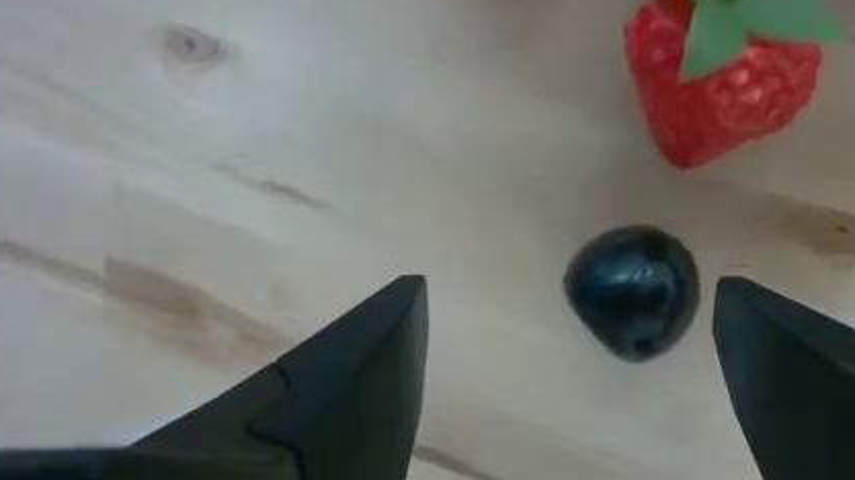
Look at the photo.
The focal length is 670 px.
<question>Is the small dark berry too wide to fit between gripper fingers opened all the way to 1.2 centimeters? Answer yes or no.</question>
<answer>yes</answer>
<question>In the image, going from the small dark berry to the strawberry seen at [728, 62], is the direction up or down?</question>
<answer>up</answer>
